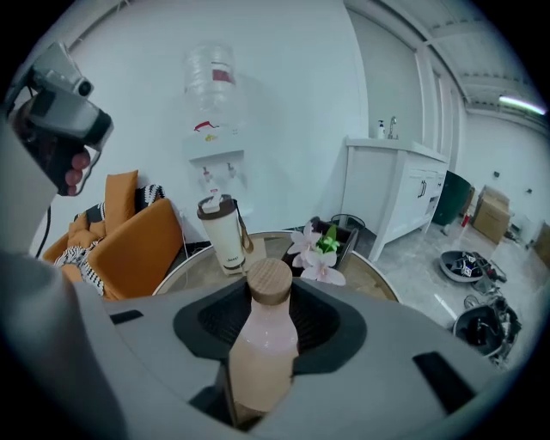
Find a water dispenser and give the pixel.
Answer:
[214, 158]

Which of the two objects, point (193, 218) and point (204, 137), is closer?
point (204, 137)

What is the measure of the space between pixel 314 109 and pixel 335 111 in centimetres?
16.6

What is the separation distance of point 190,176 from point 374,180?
1.053 meters

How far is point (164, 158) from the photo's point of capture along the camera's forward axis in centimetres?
67.2

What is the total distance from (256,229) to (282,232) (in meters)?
0.604

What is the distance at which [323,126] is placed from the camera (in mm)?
762

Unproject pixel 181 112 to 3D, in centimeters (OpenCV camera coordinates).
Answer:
(-57.3, -65.0, 56.7)

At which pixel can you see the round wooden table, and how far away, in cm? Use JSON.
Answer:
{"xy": [378, 288], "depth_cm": 24.5}

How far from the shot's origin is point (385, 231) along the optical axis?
66.0 centimetres

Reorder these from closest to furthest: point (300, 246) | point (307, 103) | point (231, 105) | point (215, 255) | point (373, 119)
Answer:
point (300, 246) < point (215, 255) < point (231, 105) < point (307, 103) < point (373, 119)

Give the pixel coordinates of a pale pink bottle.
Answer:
(260,348)

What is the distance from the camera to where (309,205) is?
3.397 feet

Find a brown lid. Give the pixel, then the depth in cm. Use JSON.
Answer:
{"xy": [226, 207], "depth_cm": 25.5}

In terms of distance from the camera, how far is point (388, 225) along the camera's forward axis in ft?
2.089

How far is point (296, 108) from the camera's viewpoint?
27.01 inches

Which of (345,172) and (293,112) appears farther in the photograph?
(345,172)

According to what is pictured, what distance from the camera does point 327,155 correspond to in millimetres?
866

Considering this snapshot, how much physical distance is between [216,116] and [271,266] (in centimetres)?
68.1

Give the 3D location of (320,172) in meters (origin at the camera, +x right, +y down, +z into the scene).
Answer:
(0.351, -0.333, 0.916)

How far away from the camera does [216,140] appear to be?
1.514ft
